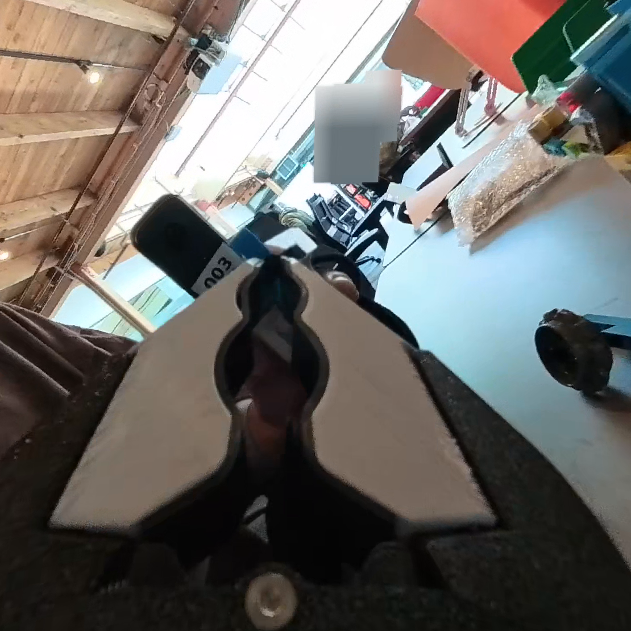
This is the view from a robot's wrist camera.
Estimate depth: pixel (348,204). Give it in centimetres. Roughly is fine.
482
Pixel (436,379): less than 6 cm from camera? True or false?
false
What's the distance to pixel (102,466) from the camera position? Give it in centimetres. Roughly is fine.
7
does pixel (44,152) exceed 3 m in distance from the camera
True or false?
true
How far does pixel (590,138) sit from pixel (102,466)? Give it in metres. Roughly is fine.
0.20
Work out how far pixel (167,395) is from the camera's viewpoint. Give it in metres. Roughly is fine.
0.08
